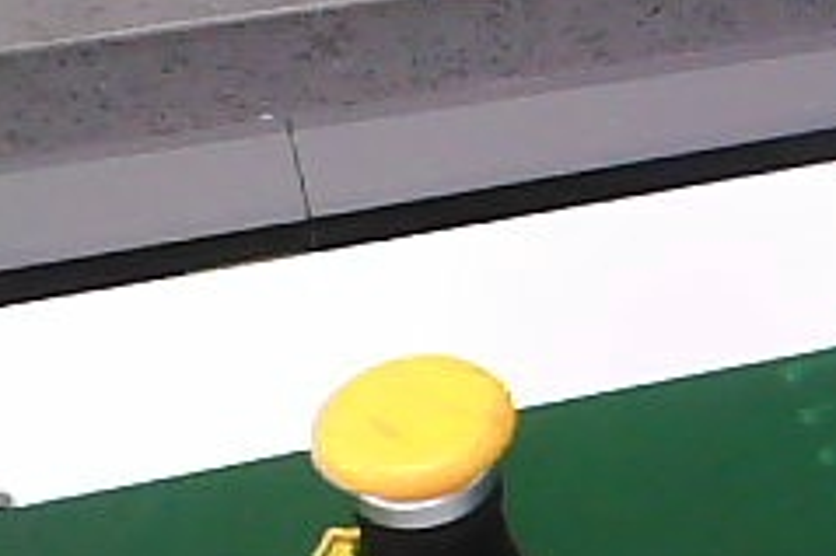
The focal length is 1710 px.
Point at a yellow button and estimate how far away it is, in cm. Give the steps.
Position in the image: (411, 428)
Endpoints: (316, 430), (512, 430)
Span in the image = 512 − 316 = 196 px
Physical span ≈ 3.6 cm
Depth = focal length × physical span / span in the image = 1710 × 3.6 / 196 = 31.4 cm
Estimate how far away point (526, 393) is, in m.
0.549
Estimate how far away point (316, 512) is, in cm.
40.7
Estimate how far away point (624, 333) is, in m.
0.571
